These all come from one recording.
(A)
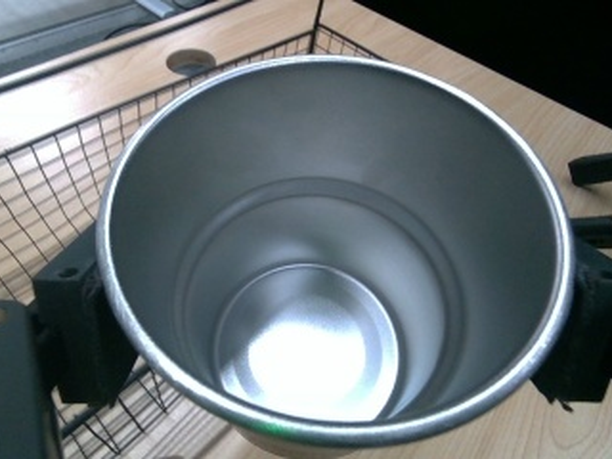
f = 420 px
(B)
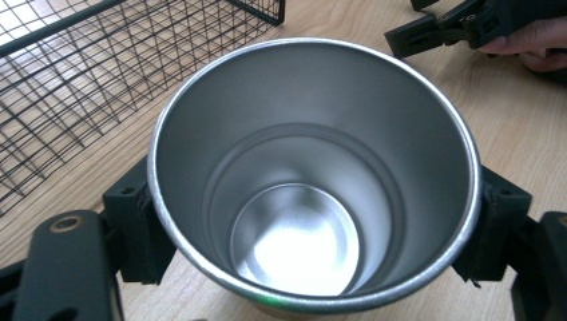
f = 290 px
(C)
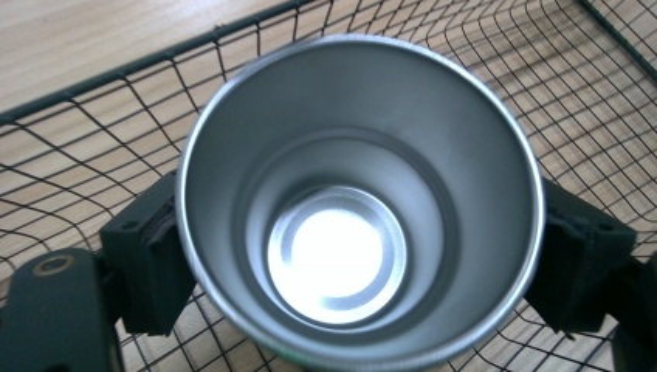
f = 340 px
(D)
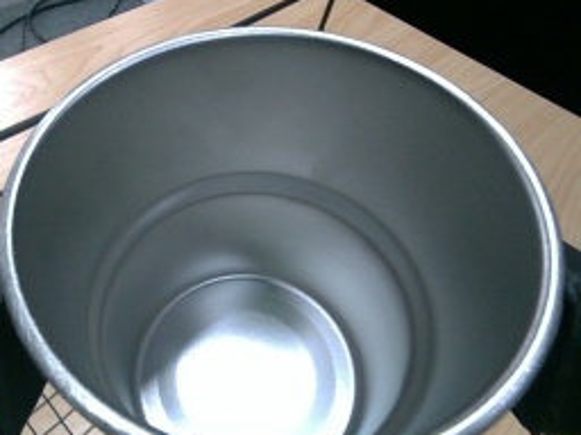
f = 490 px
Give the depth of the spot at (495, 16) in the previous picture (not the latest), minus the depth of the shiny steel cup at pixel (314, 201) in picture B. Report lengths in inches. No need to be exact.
3 in

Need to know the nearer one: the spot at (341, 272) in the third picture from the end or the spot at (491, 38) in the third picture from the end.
the spot at (341, 272) in the third picture from the end

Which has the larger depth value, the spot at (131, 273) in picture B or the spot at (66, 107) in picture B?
the spot at (66, 107) in picture B

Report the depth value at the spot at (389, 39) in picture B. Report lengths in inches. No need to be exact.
roughly 9 in

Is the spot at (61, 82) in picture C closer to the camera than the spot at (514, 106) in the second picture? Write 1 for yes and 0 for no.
1

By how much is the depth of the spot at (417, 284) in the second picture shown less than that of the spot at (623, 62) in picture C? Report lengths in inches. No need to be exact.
6 in

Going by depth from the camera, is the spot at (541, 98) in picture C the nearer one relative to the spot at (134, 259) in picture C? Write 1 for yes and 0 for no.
0

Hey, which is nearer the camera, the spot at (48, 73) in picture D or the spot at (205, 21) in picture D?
the spot at (48, 73) in picture D

